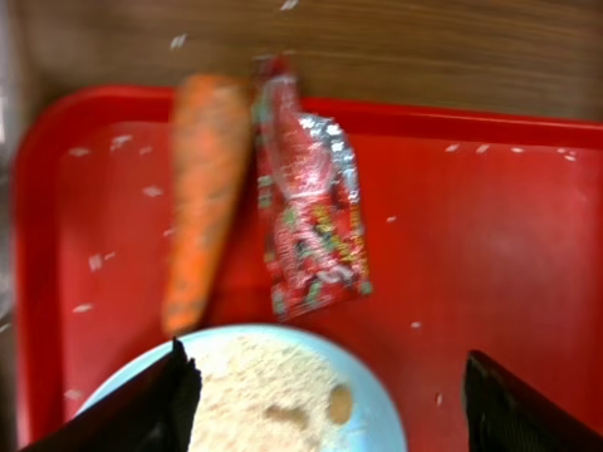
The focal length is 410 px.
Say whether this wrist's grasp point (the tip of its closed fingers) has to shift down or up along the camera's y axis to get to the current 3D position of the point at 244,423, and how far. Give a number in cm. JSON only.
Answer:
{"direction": "down", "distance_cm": 7.4}

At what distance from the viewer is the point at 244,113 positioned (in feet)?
0.57

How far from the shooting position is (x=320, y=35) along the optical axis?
22.0 cm

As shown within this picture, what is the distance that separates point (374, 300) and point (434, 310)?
0.04m

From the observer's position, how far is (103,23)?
20.5 cm

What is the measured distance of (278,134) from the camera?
18.9 cm

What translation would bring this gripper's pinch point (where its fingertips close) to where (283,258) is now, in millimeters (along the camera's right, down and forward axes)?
(-15, -17, 126)

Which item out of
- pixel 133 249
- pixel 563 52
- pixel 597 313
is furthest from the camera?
pixel 597 313

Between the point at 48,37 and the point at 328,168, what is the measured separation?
148mm

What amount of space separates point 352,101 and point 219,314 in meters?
0.13

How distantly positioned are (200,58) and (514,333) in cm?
24.9

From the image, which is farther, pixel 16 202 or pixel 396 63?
pixel 396 63

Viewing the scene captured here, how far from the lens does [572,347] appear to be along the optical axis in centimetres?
26.2

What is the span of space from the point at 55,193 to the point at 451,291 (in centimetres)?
22.1

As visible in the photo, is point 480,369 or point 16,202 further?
point 16,202

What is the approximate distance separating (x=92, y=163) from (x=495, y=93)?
0.23 metres

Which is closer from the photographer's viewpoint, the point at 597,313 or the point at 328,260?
the point at 328,260

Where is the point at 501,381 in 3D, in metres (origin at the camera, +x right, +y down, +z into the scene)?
(0.037, 0.029, 0.073)

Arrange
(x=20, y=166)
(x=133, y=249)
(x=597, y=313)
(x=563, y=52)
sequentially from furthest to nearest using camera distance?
(x=597, y=313), (x=563, y=52), (x=133, y=249), (x=20, y=166)

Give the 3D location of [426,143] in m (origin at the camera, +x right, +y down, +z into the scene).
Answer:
(0.072, -0.047, 0.231)

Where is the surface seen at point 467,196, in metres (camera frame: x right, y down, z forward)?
(0.100, -0.018, 0.238)

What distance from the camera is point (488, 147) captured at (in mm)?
237

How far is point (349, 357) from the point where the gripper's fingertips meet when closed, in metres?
0.13

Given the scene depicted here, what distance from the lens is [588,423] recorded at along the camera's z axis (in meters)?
0.27

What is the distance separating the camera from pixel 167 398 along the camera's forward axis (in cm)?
8.1

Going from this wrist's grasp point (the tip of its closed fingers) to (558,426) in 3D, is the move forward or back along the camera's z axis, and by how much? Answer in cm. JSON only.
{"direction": "back", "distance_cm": 3.8}

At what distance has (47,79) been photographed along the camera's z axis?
204 mm
